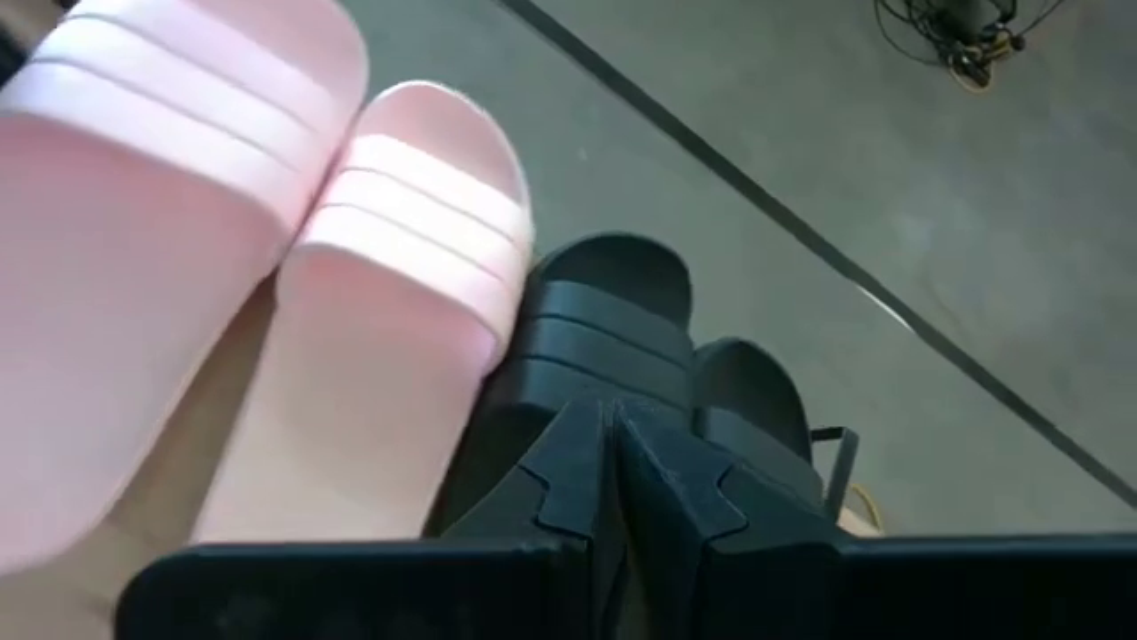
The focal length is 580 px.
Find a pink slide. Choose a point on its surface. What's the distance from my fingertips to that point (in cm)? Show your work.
Where the fingertips would meet: at (623, 419), depth ≈ 10.9 cm
Pink slide: at (400, 281), depth ≈ 21.6 cm
Ahead = object depth - fingertip depth = 21.6 - 10.9 = 10.7 cm
Right of the fingertips ≈ -7.3 cm
Down from the fingertips ≈ -3.3 cm
Distance = sqrt(ahead^2 + right^2 + down^2) = sqrt(10.7^2 + (-7.3)^2 + (-3.3)^2) = 13.4 cm
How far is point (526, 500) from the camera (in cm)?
6.6
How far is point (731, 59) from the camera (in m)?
1.883
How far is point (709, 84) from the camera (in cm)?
181.6
